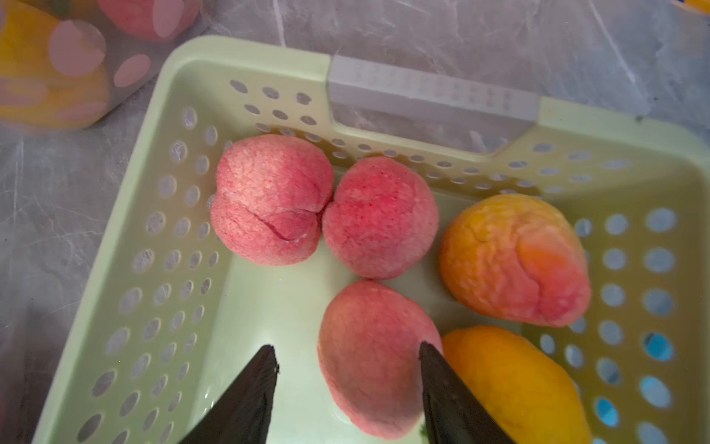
Q1. If the robot turns its camera a little to the right, does the yellow fruit at (x=519, y=383) move toward the middle of the view?
A1. Yes.

Q2. Going by the picture, should the basket at (x=181, y=310) be shifted right or left to make it less off-centre?
A2. Right.

Q3. If one sentence says the yellow fruit at (x=519, y=383) is not left of centre and another says the yellow fruit at (x=519, y=383) is not right of centre, which sentence is correct, the first or the second?
A3. The first.

